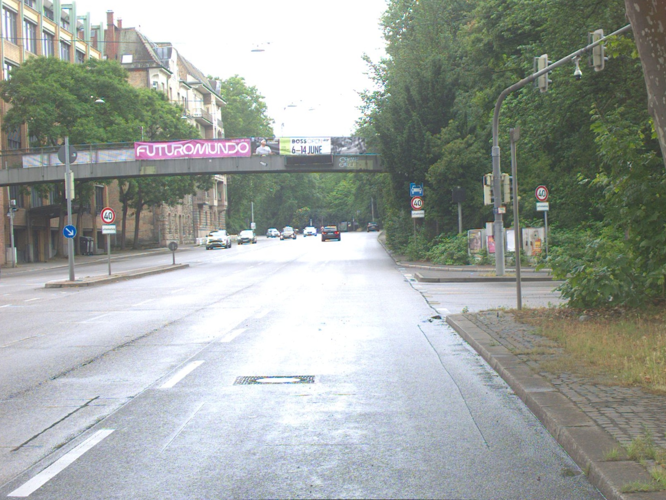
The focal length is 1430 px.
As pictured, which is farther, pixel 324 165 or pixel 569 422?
pixel 324 165

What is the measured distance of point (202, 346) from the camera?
63.6 ft

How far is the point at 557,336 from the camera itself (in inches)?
714

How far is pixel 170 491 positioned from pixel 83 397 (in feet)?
17.0

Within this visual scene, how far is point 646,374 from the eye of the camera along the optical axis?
12.9 metres

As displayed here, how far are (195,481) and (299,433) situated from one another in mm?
2239

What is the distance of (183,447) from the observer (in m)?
10.2

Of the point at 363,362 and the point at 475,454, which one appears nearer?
the point at 475,454

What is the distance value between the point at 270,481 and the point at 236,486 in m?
0.29

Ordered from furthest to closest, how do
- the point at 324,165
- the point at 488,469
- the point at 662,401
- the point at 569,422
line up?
the point at 324,165 → the point at 662,401 → the point at 569,422 → the point at 488,469

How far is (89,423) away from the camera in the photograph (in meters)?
11.5

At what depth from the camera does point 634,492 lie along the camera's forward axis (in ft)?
25.3

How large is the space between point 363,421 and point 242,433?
1.07m

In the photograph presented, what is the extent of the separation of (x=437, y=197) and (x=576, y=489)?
181 ft

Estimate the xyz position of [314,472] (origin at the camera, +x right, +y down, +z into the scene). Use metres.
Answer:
(-0.12, 1.42, 9.19)

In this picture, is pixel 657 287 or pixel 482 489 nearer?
pixel 482 489

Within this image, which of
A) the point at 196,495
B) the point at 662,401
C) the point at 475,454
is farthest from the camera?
the point at 662,401

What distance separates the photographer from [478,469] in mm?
9183

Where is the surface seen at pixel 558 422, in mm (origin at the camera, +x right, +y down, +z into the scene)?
(1683, 1276, 10613)

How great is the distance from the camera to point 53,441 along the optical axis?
10645mm

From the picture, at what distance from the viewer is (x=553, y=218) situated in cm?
5417

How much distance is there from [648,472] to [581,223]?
5062cm

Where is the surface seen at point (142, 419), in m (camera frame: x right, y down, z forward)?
(-1.57, 1.39, 11.80)
